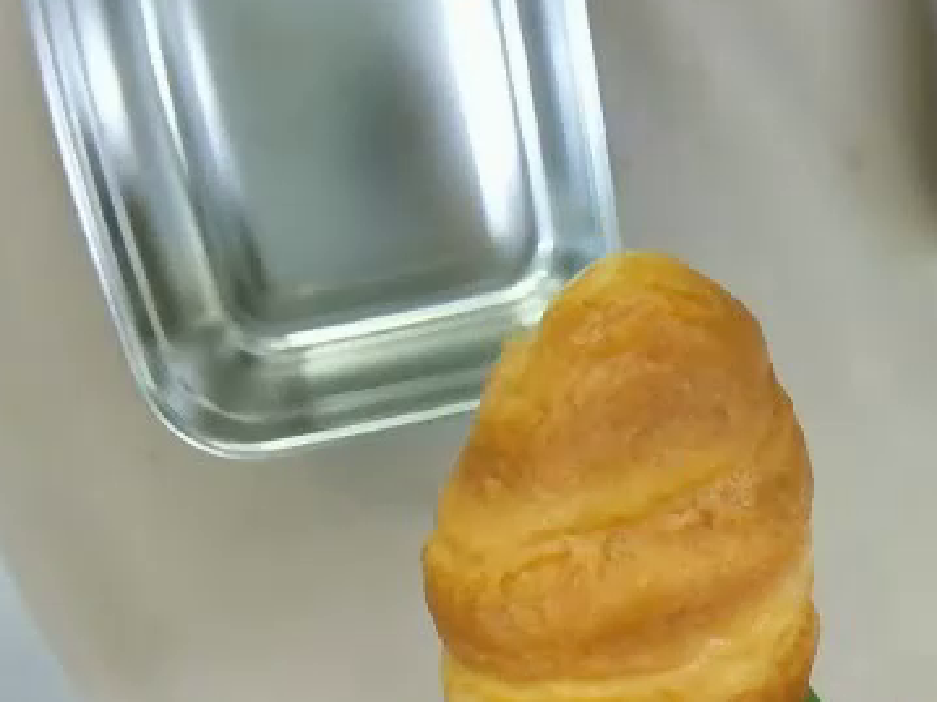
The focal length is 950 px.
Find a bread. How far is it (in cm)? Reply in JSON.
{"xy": [619, 554], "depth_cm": 9.8}
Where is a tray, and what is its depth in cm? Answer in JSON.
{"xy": [306, 6], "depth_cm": 24.5}
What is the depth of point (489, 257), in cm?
28.6
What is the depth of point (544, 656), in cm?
10.0
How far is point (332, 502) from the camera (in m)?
0.316
